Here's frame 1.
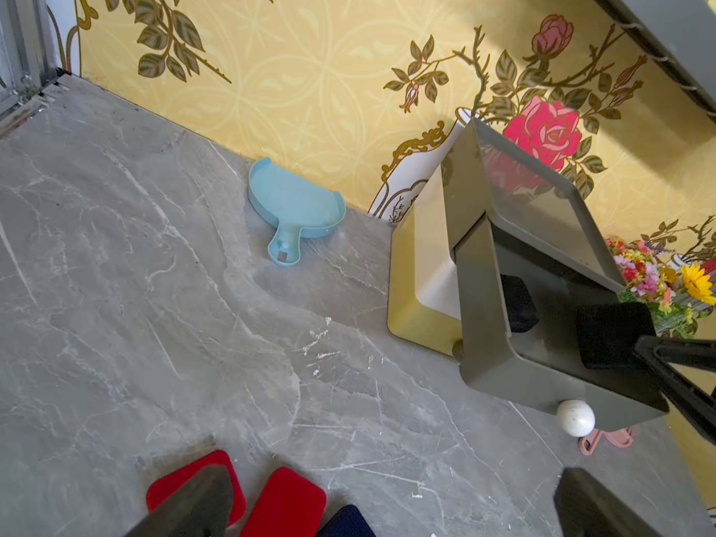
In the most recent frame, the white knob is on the right.
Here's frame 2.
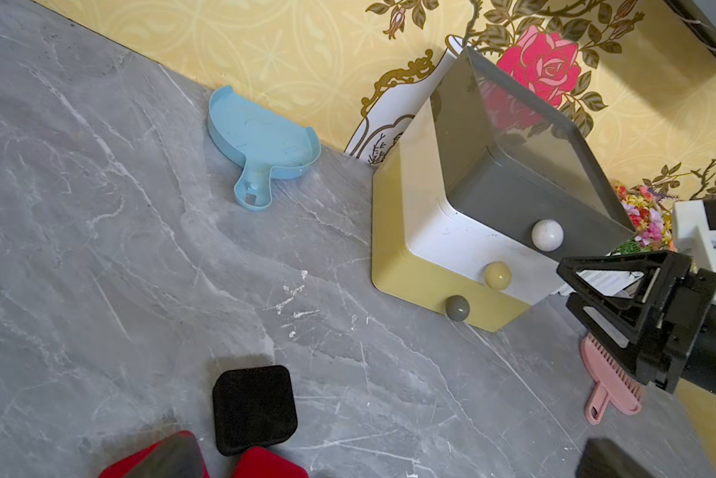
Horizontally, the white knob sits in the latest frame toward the right.
